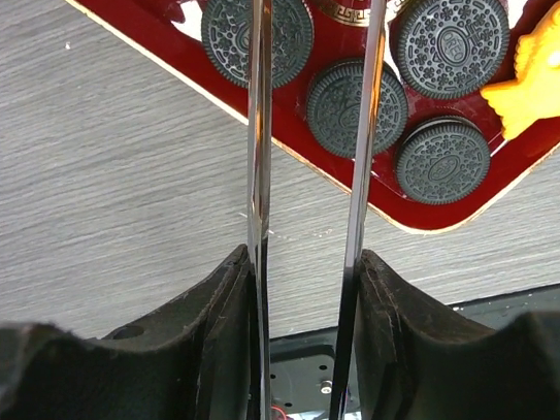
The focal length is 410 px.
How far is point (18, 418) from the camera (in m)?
0.029
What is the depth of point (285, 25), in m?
0.160
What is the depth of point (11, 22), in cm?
17.4
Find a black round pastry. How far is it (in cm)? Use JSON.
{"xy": [453, 40], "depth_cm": 16.3}
